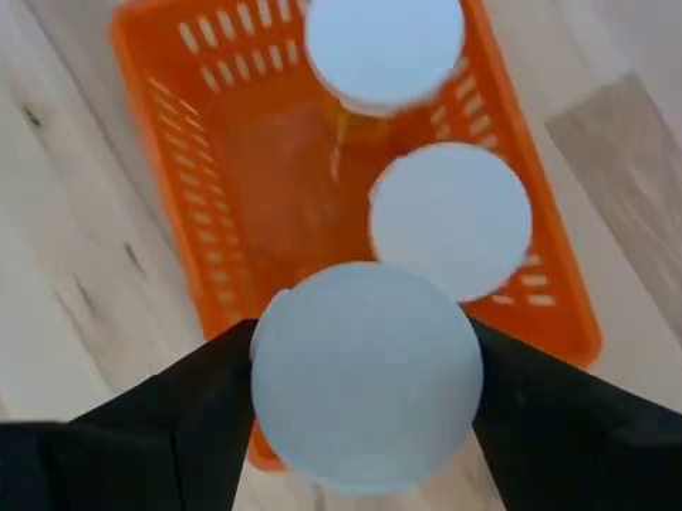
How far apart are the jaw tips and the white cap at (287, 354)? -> About 2.9 cm.
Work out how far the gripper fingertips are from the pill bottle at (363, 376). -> About 2.4 cm.
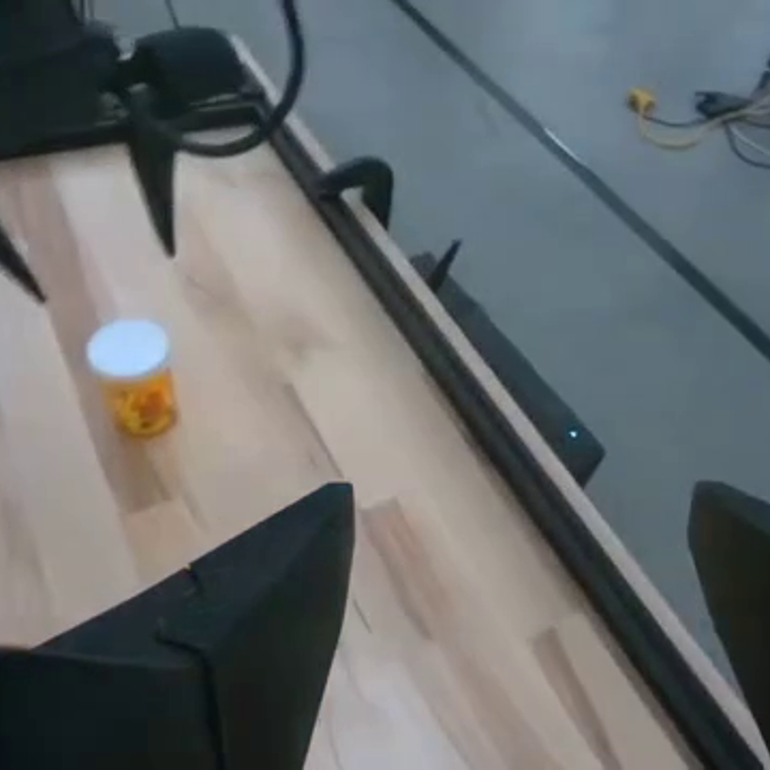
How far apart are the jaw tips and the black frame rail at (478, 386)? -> About 38.9 cm.
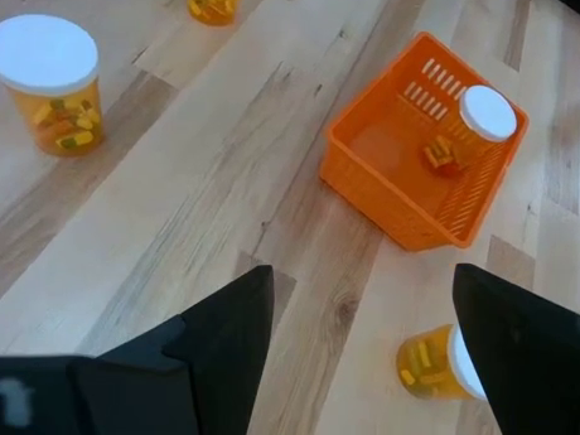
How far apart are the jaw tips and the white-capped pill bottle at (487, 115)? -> About 22.6 cm.
